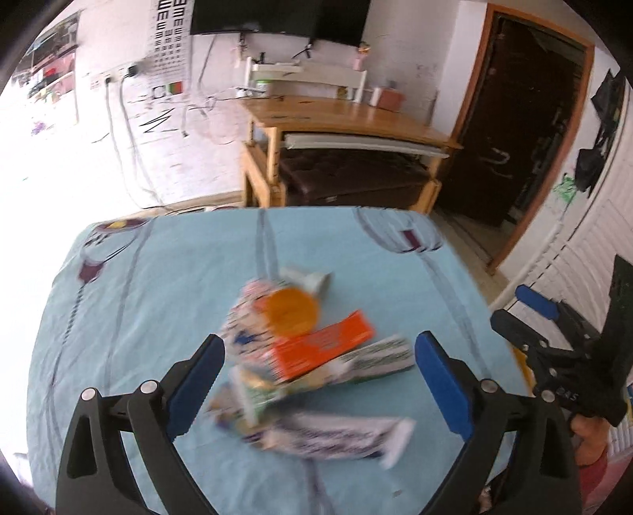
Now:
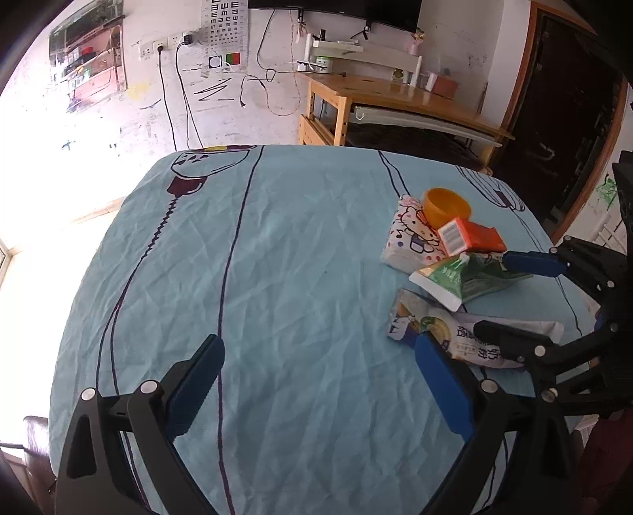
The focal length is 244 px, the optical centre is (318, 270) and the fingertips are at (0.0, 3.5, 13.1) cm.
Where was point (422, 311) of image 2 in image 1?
[234, 406]
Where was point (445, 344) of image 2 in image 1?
[256, 438]
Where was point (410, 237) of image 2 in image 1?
[237, 334]
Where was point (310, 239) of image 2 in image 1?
[165, 331]
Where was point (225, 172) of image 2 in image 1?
[118, 256]
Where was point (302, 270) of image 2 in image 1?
[155, 362]
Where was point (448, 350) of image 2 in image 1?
[261, 440]
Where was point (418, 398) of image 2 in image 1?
[234, 475]
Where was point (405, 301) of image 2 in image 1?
[219, 397]
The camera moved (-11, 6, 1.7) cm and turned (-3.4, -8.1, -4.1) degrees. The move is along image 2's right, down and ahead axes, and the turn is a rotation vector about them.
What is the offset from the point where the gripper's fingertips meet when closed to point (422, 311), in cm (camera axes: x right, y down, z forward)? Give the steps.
Match in image 1: (234, 406)
Lens distortion: too large to triangulate
Depth by eye ≈ 14.1 cm
Right of the camera ≈ 6.6 cm
Down from the camera ≈ 2.6 cm
From the fingertips = (right, down, depth) − fingertips = (6.6, 2.6, 14.1) − (0.0, 3.5, 13.1) = (6.6, -0.9, 1.0) cm
Between the fingers? no
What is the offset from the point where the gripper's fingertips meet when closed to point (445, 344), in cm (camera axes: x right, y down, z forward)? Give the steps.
Match in image 1: (256, 438)
Lens distortion: too large to triangulate
Depth by eye ≈ 13.1 cm
Right of the camera ≈ 7.9 cm
Down from the camera ≈ 4.6 cm
From the fingertips = (right, down, depth) − fingertips = (7.9, 4.6, 13.1) − (0.0, 3.5, 13.1) = (7.9, 1.1, 0.0) cm
Between the fingers? no
